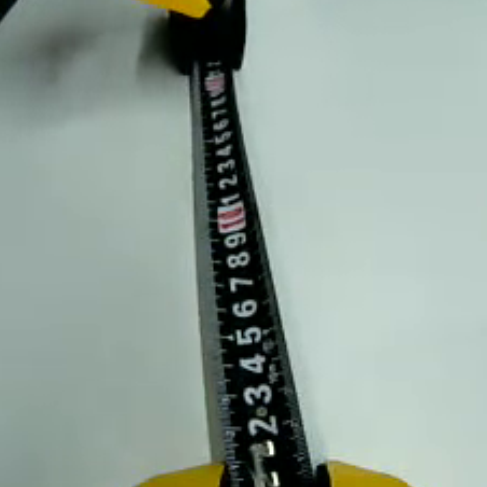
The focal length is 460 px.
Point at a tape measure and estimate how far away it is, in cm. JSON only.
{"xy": [242, 335], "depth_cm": 14.5}
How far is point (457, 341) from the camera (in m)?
0.16
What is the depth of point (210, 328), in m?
0.15
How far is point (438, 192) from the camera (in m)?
0.20
